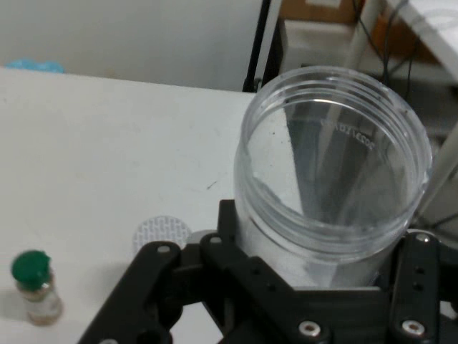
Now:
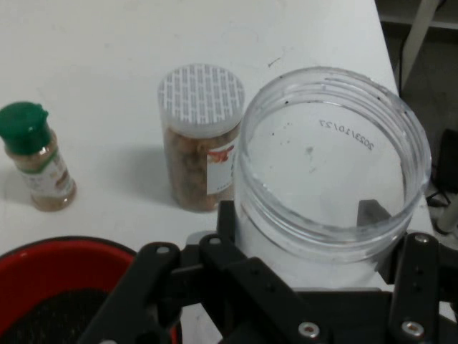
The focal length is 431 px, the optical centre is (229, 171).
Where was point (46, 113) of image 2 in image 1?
[49, 258]
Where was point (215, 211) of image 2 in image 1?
hidden
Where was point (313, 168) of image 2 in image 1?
hidden
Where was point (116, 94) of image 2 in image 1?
[89, 218]
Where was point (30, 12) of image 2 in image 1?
[11, 145]
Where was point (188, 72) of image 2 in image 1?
[153, 224]
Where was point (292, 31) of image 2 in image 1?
[225, 158]
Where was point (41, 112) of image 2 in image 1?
[45, 257]
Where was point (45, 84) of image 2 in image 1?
[30, 212]
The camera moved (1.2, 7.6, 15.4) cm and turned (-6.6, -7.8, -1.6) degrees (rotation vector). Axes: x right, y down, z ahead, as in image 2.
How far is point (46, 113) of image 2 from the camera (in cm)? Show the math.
In image 1: (49, 258)
Lens distortion: small
Corrected for the turn = (49, 258) rotated by (6.6, 7.8, 1.6) degrees = (115, 201)
Parallax in y = 201 - 113 = 88 px
Pixels from centre = 201 - 171 = 30 px
Depth = (focal length * move down - pixels from centre * move ahead) / parallax = (431 * 7.6 - 30 * 15.4) / 88 = (3275.6 - 462) / 88 = 2813.6 / 88 = 32.0 cm
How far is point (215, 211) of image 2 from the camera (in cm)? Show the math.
In image 1: hidden, so can't triangulate
Depth ≈ 39.3 cm
